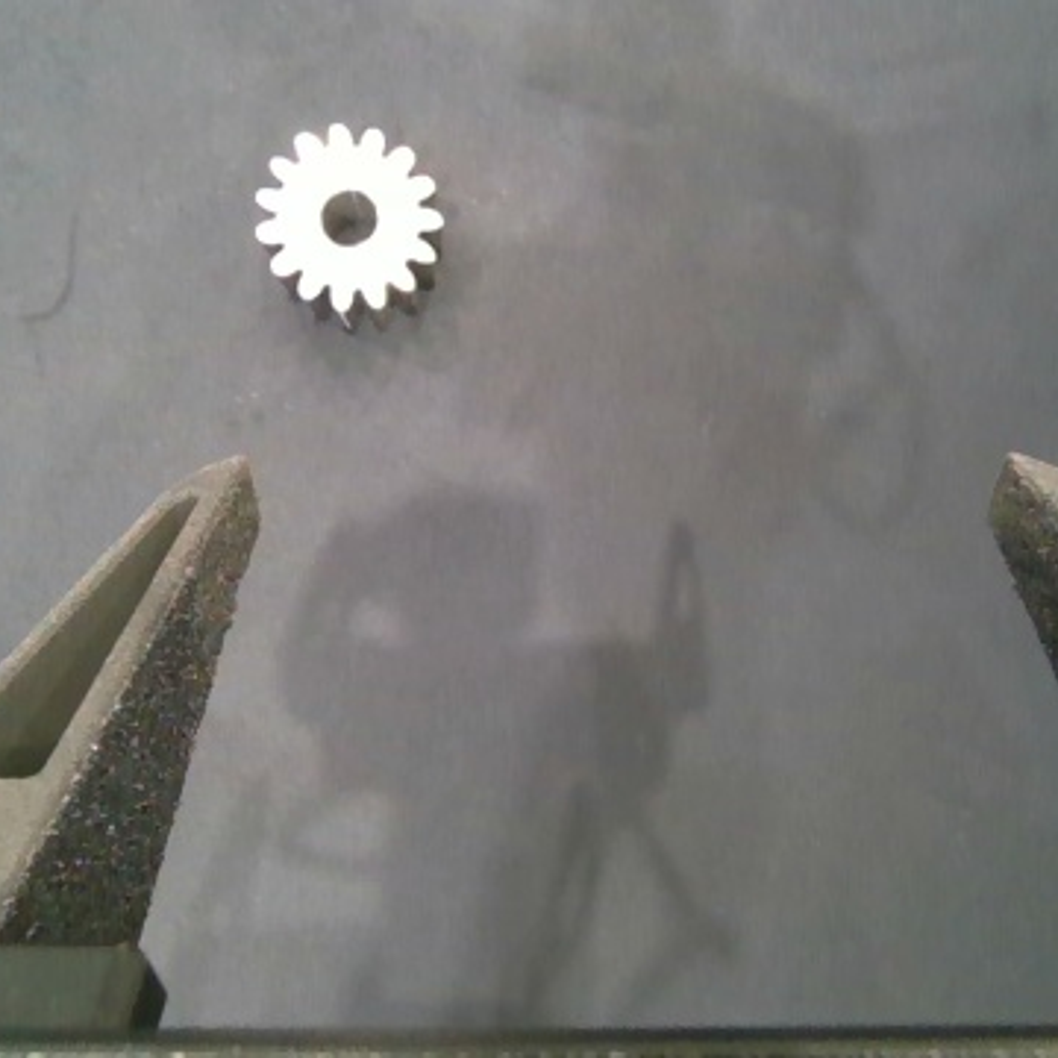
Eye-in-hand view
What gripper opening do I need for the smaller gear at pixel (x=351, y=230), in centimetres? around 4.8 cm
